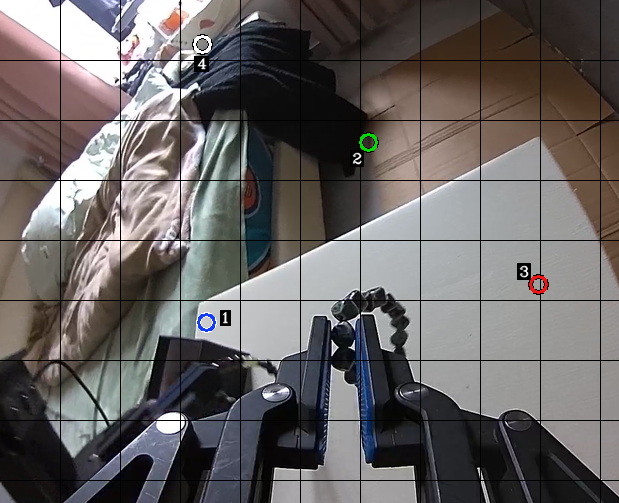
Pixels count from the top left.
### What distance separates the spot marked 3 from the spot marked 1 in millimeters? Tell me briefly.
About 368 mm.

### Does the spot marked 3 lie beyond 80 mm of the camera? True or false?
true

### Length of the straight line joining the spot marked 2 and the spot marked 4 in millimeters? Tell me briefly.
About 1050 mm, straight-line.

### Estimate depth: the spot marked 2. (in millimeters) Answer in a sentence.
I'd say 1046 mm.

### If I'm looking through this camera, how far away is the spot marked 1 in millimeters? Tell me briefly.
Depth: 414 mm.

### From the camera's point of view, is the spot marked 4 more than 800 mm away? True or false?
true

